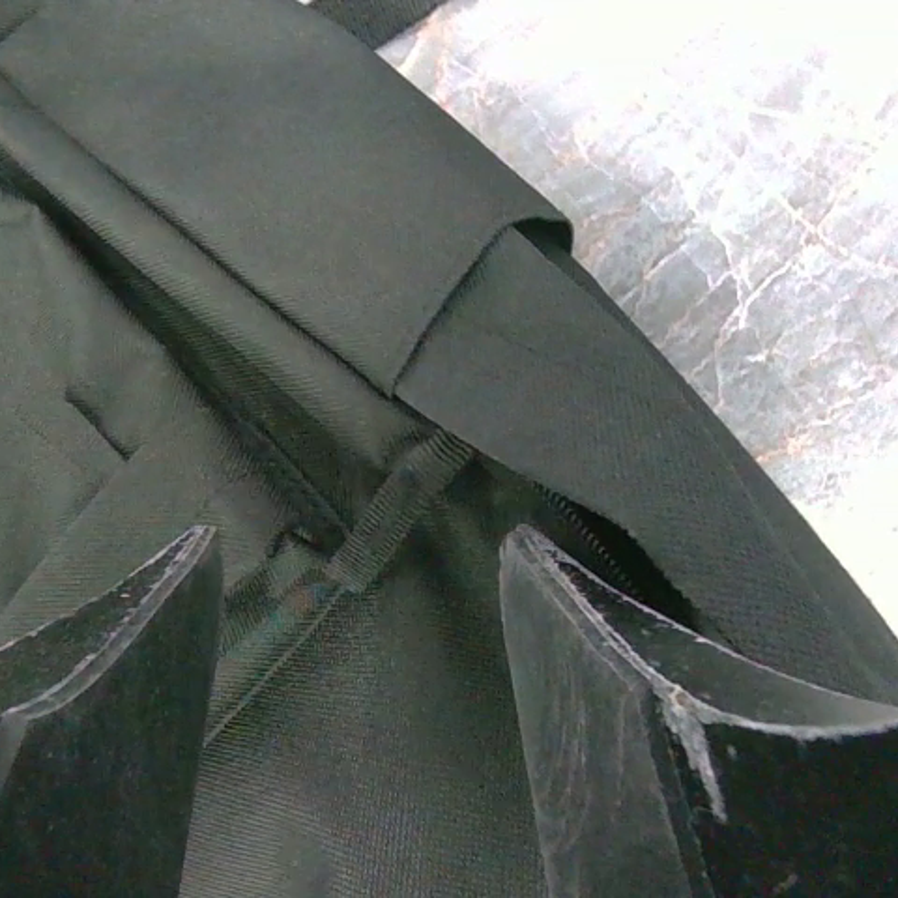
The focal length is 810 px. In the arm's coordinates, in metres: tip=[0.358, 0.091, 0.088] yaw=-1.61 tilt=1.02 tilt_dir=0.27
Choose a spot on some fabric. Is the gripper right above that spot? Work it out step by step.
Fabric: pixel (143, 337)
Spot straight below the gripper: (420, 536)
Offset right in the picture ≈ -0.071 m
Offset up in the picture ≈ 0.047 m
Picture right, in the arm's axes = (cos(yaw), sin(yaw)) = (cos(-1.61), sin(-1.61)) = (-0.039, -0.999)
Picture up, in the arm's axes = (-sin(yaw), cos(yaw)) = (0.999, -0.039)
Move = offset right · picture right + offset up · picture up = -0.071 · (-0.039, -0.999) + 0.047 · (0.999, -0.039) = (0.050, 0.069) m
New position = tip + move = (0.358, 0.091) + (0.050, 0.069) = (0.408, 0.160) m
Length of the move = √(0.050² + 0.069²) = 0.085 m
Lined up (within 0.02 m)? 0.085 ≥ 0.02, so no
